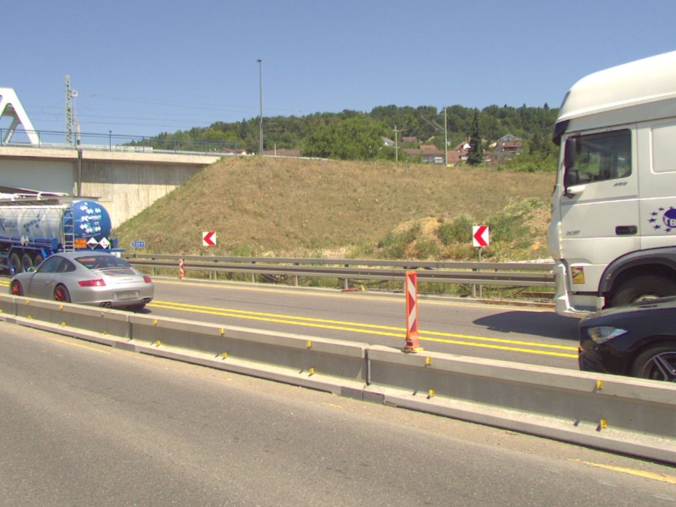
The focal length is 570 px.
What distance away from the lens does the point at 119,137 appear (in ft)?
140

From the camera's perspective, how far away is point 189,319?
11.0 m

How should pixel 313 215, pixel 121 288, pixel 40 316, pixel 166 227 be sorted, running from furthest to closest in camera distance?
pixel 313 215, pixel 166 227, pixel 121 288, pixel 40 316

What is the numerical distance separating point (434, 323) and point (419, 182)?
127ft

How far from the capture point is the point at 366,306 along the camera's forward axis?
13.3 meters

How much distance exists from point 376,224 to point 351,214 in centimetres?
191

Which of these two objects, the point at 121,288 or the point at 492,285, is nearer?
the point at 121,288

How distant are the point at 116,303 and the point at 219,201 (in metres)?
27.5

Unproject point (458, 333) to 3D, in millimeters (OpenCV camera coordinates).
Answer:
(1926, 1240, 9317)

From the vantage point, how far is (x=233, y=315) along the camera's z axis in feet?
38.6

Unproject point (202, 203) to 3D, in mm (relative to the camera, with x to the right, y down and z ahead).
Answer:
(-8928, -3210, 36999)

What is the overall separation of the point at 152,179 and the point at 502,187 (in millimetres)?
30034

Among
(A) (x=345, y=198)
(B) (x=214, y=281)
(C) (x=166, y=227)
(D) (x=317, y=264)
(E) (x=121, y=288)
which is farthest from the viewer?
(A) (x=345, y=198)

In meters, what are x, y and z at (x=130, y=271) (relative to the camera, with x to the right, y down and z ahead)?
(-4.10, 0.34, 11.05)

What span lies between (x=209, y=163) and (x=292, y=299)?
32796mm

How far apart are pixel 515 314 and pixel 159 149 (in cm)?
3783

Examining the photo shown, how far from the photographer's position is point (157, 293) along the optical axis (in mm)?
11024

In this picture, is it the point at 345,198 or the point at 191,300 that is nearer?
the point at 191,300

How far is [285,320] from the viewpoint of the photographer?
10898 millimetres

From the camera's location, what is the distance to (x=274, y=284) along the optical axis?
68.0 ft

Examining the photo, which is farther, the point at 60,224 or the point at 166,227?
the point at 166,227

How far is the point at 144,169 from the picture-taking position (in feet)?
145

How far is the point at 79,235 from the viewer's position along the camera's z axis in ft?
62.2
